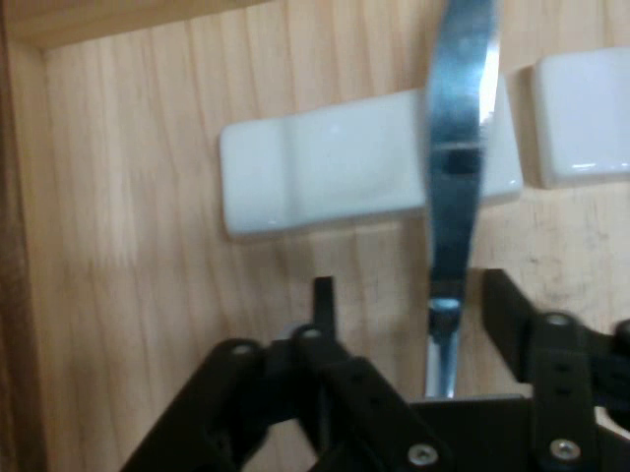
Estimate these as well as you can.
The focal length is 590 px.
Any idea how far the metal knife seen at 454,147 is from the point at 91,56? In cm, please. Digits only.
15.5

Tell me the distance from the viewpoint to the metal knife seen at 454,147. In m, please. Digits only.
0.205

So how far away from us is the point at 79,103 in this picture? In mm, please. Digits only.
251

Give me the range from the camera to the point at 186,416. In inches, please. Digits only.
4.5

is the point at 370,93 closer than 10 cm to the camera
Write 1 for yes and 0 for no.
0

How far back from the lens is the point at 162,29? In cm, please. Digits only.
24.5

